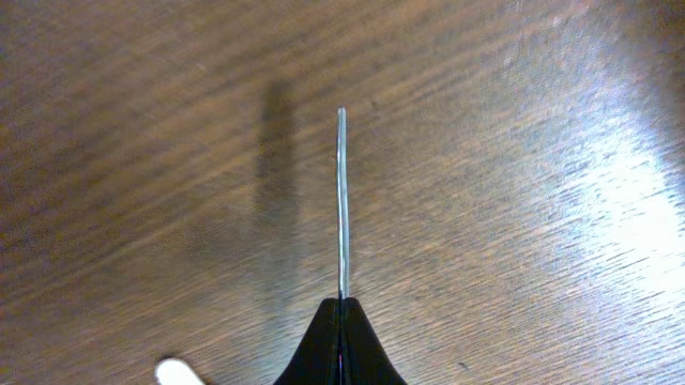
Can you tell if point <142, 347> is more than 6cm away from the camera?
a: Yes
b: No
a
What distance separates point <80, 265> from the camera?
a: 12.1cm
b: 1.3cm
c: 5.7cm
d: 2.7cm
a
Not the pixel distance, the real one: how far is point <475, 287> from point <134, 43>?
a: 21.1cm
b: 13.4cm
b
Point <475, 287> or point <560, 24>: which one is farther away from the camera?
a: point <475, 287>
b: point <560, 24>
a
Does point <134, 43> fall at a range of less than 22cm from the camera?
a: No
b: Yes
b
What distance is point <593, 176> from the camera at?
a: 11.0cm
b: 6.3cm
a
